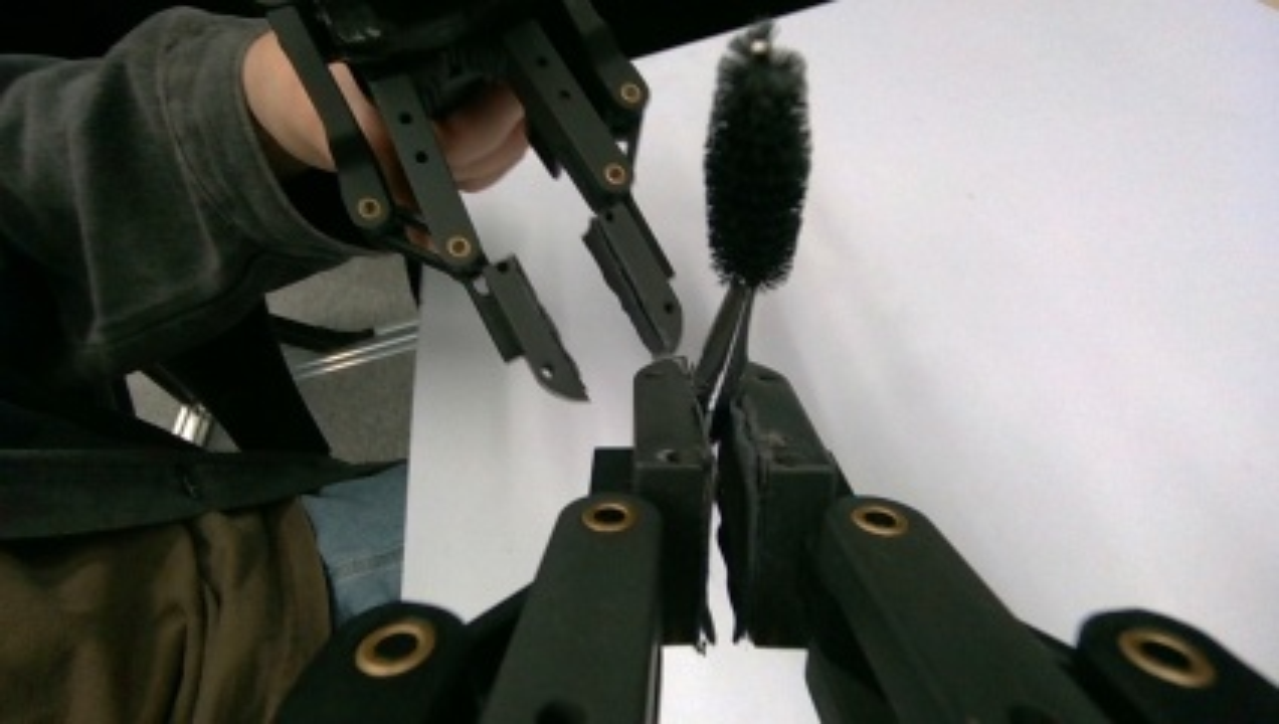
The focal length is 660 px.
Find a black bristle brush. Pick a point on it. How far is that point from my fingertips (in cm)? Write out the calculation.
Where the fingertips would meet: pixel (690, 400), depth ≈ 11.2 cm
Black bristle brush: pixel (758, 134), depth ≈ 7.9 cm
Ahead = object depth − fingertip depth = 7.9 − 11.2 = -3.3 cm
Right of the fingertips ≈ 0.6 cm
Down from the fingertips ≈ -3.4 cm
Distance = √(ahead² + right² + down²) = √((-3.3)² + 0.6² + (-3.4)²) = 4.8 cm
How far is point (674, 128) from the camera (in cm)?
42.0
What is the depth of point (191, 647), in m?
0.28
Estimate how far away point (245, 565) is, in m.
0.31
